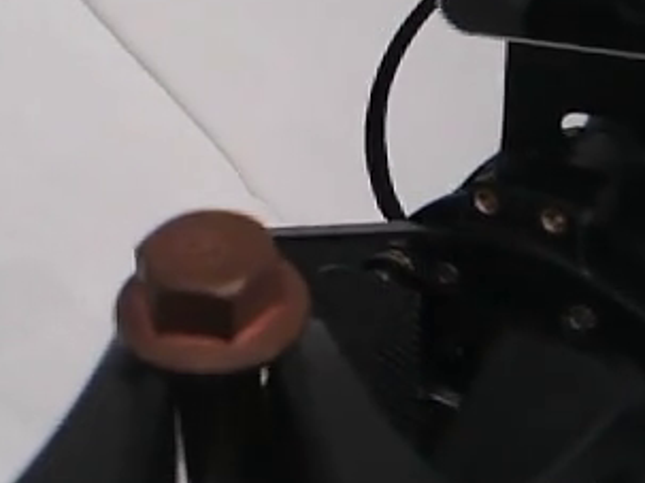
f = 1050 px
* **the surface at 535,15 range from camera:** 188 mm
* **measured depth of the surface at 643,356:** 178 mm
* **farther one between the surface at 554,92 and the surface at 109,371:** The surface at 554,92
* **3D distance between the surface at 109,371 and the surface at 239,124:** 661 mm
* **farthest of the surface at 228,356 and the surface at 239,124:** The surface at 239,124
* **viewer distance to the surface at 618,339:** 182 mm
